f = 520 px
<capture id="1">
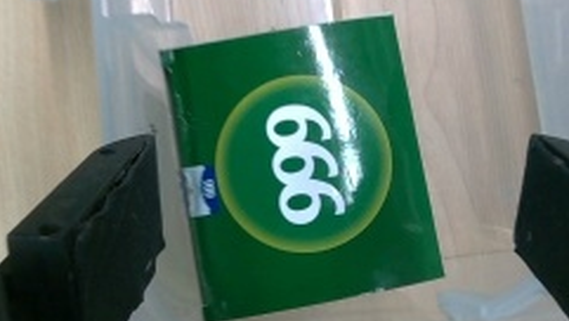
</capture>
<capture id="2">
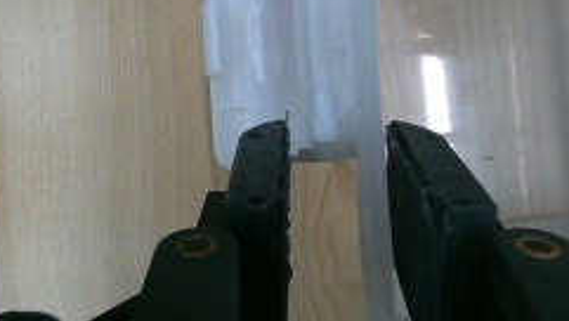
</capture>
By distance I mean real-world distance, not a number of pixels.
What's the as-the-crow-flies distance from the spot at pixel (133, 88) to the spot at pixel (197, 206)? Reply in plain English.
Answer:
Around 0.049 m, point to point.
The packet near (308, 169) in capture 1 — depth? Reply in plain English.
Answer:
0.159 m from the camera.
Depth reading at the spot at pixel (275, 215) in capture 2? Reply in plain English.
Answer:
It's roughly 0.076 m from the lens.
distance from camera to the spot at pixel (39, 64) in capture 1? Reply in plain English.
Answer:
It's about 0.234 m away.
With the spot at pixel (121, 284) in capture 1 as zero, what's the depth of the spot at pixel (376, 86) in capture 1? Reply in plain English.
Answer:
It's 0.079 m deeper.
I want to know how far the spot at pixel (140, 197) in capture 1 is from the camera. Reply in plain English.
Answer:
Looks like 0.090 m.
